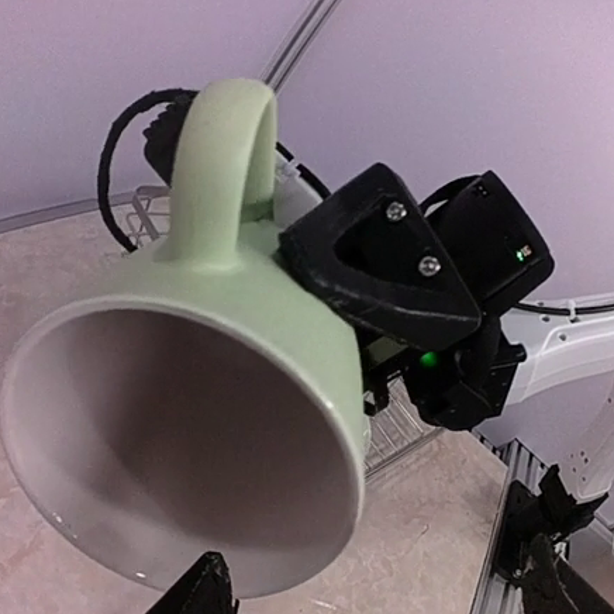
(1) Give the sideways, vertical and forward/back distances from the fingertips to the pale green mug.
[a] left: 4.8 centimeters / up: 1.5 centimeters / forward: 3.3 centimeters
[b] right: 4.8 centimeters / up: 1.5 centimeters / forward: 3.3 centimeters
Solution: a
